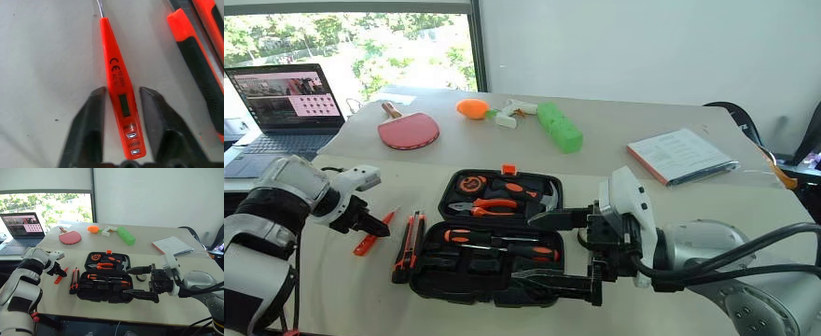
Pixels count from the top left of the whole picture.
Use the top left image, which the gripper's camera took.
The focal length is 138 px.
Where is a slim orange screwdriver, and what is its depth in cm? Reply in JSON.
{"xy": [119, 87], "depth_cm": 9.9}
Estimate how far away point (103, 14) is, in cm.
9.3
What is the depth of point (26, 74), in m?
0.099
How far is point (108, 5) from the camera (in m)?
0.093
